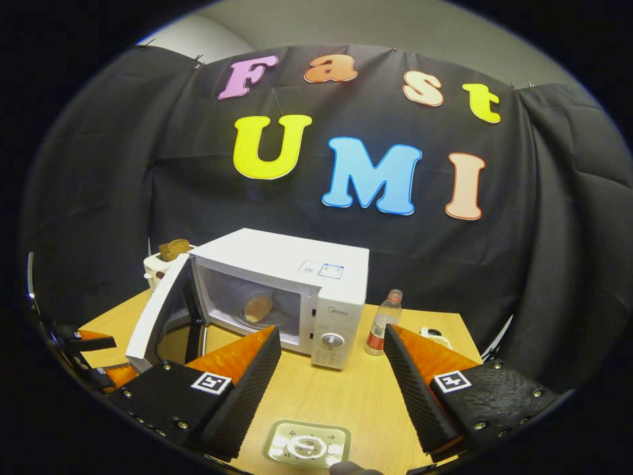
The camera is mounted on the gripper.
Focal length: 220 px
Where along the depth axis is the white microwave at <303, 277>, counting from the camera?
Around 36.8cm.
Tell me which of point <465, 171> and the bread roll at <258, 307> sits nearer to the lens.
The bread roll at <258, 307>.
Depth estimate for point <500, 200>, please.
Around 59.8cm.
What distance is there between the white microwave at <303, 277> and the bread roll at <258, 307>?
Around 20.9cm.
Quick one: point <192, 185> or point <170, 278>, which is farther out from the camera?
Point <192, 185>.
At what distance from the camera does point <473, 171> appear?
Around 61.5cm.
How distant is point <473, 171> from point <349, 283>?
Around 71.1cm.
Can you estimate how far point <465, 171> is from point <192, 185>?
Around 114.8cm.
